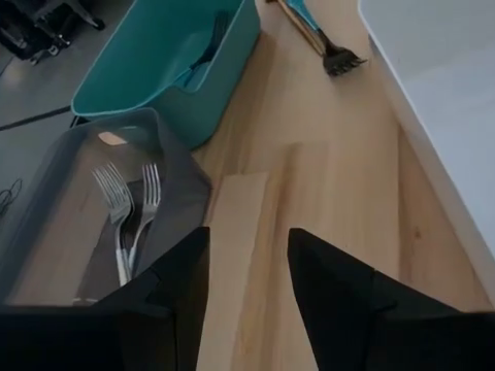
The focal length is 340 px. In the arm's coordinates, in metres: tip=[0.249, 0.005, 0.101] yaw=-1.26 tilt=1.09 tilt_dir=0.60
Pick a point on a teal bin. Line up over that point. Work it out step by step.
Teal bin: at (162, 71)
Where the gripper would land: (335, 330)
Offset right in the image ≈ -0.142 m
Offset up in the image ≈ 0.318 m
Image right, in the arm's axes = (cos(yaw), sin(yaw)) = (cos(-1.26), sin(-1.26)) = (0.306, -0.952)
Image up, in the arm's axes = (-sin(yaw), cos(yaw)) = (0.952, 0.306)
Move = offset right × image right + offset up × image up = -0.142 × (0.306, -0.952) + 0.318 × (0.952, 0.306) = (0.259, 0.232) m
New position = tip + move = (0.249, 0.005) + (0.259, 0.232) = (0.508, 0.237) m
Distance to move = √(0.259² + 0.232²) = 0.348 m
Lined up before moving (within 0.02 m)? 0.348 ≥ 0.02, so no
